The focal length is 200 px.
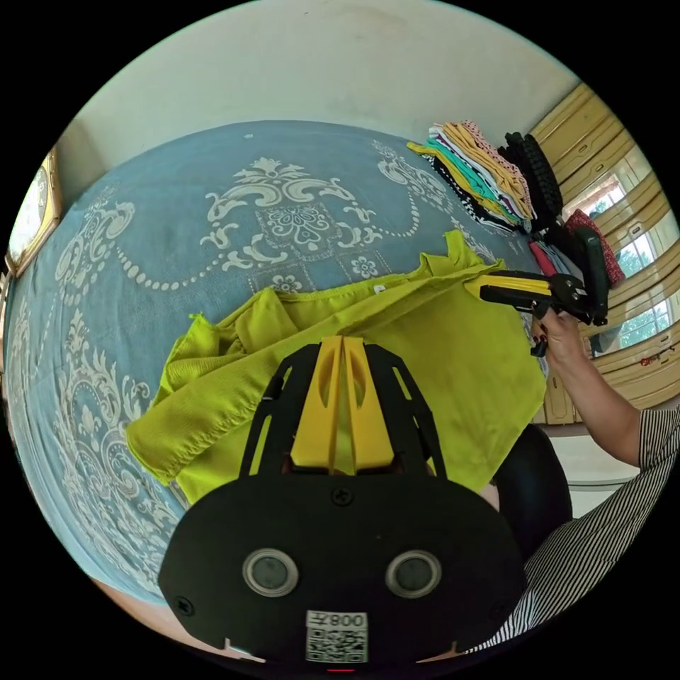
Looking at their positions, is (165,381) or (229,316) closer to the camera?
(165,381)

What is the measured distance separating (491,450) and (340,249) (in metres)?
0.526

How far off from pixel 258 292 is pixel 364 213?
324 millimetres

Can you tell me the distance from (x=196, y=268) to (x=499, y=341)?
2.195ft

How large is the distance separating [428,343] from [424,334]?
0.018 metres

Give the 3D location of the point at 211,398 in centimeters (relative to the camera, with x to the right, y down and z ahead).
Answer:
(-14.8, 6.0, 19.5)

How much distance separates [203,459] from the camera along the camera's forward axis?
18.4cm

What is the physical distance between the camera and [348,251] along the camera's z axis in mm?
365

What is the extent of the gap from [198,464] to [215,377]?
0.381 ft

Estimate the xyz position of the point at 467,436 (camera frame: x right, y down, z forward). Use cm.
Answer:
(24.3, 17.5, 31.4)

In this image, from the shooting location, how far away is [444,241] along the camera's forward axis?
1.548 ft

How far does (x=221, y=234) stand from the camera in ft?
0.974

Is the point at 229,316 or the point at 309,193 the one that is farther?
the point at 309,193

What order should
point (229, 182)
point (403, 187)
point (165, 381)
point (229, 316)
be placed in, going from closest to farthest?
point (165, 381) → point (229, 316) → point (229, 182) → point (403, 187)

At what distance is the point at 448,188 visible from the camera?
2.027ft

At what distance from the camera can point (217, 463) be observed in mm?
187

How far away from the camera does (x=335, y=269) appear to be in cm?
34.5

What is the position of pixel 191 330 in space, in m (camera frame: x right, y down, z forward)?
(-0.189, -0.019, 0.209)

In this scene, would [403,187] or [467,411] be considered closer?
[467,411]

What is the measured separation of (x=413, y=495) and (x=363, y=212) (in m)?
0.514

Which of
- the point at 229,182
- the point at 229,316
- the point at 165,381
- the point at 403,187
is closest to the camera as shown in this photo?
the point at 165,381

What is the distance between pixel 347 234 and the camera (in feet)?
1.238

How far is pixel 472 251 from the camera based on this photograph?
43.0 cm
